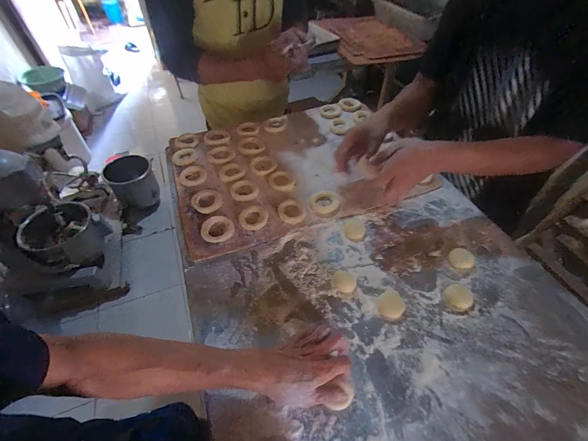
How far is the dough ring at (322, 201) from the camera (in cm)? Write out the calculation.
Opposite edges: (309, 202), (340, 202)
Physical span ~ 6.7 cm
Span in the image = 340 - 309 = 31 px
Focal length ~ 290 px
Depth = focal length * physical span / span in the image = 290 * 6.7 / 31 = 62.7 cm
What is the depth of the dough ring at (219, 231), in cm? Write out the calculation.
Opposite edges: (200, 229), (235, 229)
Physical span ~ 6.9 cm
Span in the image = 235 - 200 = 35 px
Depth = focal length * physical span / span in the image = 290 * 6.9 / 35 = 57.2 cm
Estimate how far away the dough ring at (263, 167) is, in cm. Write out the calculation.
Opposite edges: (250, 165), (277, 165)
Physical span ~ 6.7 cm
Span in the image = 277 - 250 = 27 px
Depth = focal length * physical span / span in the image = 290 * 6.7 / 27 = 72.0 cm
